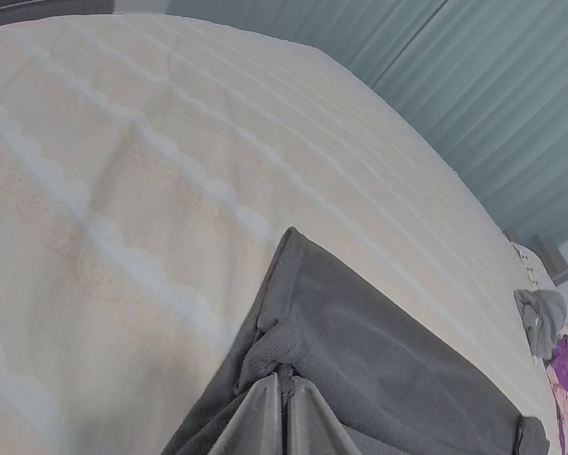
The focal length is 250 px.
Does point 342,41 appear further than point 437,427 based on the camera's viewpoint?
Yes

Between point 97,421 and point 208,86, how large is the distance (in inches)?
11.77

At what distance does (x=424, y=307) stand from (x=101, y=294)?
0.858ft

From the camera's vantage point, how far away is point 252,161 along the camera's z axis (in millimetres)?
206

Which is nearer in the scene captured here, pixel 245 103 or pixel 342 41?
pixel 245 103

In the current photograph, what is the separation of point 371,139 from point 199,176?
39.6 cm

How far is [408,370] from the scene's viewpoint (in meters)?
0.148

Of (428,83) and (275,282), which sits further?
(428,83)

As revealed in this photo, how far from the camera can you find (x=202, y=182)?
0.534 feet

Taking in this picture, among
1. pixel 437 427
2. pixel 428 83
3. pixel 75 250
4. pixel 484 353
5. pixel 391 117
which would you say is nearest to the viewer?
pixel 75 250

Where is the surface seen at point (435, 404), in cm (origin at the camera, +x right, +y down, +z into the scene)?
(12.1, 13.6, 14.3)

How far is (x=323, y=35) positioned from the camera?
1250 mm

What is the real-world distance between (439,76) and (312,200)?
4.855 feet

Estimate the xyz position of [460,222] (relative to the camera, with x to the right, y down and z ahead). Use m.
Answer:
(0.418, -0.023, 0.510)

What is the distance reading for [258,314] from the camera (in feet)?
0.413

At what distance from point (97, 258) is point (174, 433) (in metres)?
0.084

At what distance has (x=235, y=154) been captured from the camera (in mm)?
198

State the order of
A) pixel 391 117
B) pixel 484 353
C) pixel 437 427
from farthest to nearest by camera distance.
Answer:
pixel 391 117 → pixel 484 353 → pixel 437 427

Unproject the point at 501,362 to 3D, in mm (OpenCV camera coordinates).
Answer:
(329, 192, 256)

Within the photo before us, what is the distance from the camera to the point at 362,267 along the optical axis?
0.200 meters

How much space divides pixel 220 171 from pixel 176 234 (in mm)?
67

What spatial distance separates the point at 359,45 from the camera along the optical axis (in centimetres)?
120.8

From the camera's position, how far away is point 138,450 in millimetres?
61
